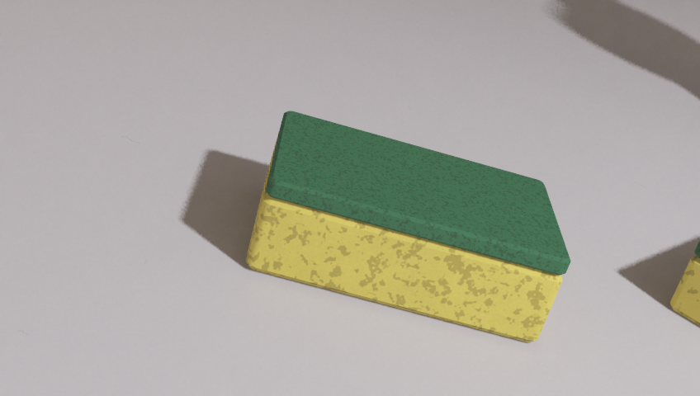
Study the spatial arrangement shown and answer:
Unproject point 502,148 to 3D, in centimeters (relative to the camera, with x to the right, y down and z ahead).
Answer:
(7.1, -2.3, 50.5)

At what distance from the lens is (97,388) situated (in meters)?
0.264

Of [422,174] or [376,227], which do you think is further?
[422,174]

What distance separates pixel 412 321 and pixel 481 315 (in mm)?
22

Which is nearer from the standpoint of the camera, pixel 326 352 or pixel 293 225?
pixel 326 352

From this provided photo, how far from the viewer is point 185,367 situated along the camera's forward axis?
0.282m

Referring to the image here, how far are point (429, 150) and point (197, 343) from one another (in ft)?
0.413

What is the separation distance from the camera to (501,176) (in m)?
0.380

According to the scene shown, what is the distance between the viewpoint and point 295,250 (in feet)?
1.089

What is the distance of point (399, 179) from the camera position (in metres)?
0.351

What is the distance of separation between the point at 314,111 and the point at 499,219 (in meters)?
0.154

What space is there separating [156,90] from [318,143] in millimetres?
116

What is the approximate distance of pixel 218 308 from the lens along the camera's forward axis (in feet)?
1.023

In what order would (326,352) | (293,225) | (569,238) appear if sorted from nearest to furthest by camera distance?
(326,352) < (293,225) < (569,238)

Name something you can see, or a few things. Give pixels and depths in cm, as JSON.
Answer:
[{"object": "sponge", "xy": [409, 228], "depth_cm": 32.8}]

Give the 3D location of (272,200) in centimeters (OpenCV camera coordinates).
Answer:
(-2.3, 0.1, 32.6)

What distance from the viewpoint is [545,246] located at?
13.23 inches

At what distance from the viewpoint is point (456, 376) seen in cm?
31.5
